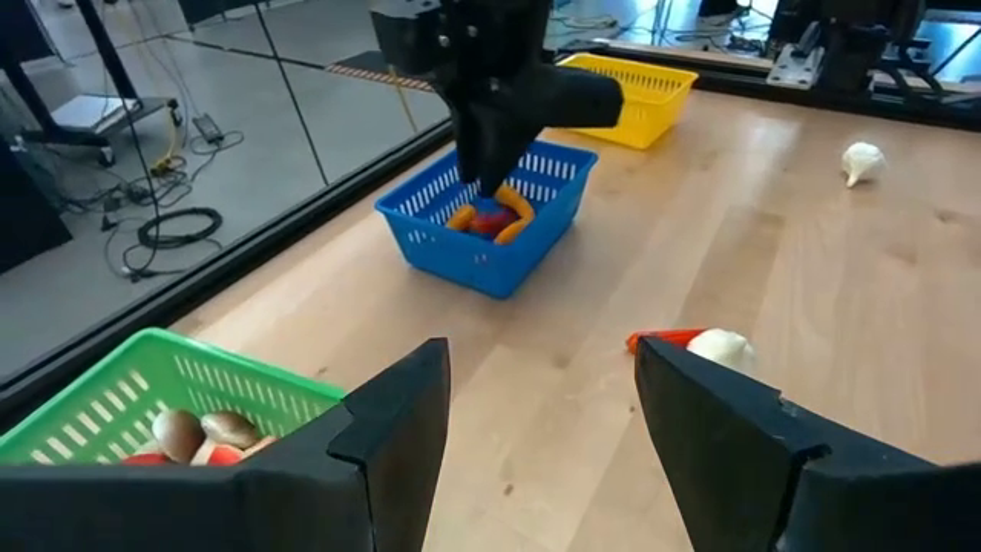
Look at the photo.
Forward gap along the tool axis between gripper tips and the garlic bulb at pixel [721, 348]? 15.3 centimeters
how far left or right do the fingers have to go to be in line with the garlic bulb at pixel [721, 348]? right 11.7 centimeters
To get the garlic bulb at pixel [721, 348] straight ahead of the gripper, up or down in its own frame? down
